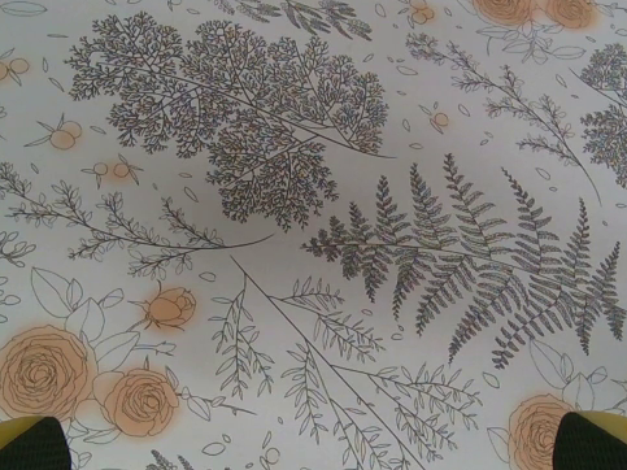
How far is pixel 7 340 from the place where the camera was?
0.653 ft

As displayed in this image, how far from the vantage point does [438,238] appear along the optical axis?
242 mm

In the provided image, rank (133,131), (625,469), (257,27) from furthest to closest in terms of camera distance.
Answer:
(257,27) > (133,131) > (625,469)

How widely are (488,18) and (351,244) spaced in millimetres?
159

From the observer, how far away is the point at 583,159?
0.883ft

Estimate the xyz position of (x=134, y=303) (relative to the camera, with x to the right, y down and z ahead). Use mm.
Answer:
(-76, 29, 211)

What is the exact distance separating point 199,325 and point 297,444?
64mm

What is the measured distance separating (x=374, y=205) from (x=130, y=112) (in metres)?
0.124

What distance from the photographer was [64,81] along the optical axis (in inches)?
9.36

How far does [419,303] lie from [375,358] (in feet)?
0.109

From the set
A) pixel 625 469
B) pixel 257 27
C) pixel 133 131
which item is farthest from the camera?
pixel 257 27

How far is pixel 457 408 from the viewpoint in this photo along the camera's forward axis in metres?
0.218

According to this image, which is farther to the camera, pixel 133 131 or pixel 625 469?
pixel 133 131

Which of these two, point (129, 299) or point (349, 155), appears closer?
point (129, 299)

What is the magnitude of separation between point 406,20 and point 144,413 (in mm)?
237

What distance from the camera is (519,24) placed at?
29.1cm

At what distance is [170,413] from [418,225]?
0.456 feet

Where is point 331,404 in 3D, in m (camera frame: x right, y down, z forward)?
(0.008, 0.071, 0.211)

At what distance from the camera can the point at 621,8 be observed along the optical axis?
30.7 centimetres

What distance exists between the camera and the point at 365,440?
0.208 m

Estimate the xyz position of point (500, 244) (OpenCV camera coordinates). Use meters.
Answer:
(0.090, 0.005, 0.246)

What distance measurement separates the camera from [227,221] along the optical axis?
0.750 ft
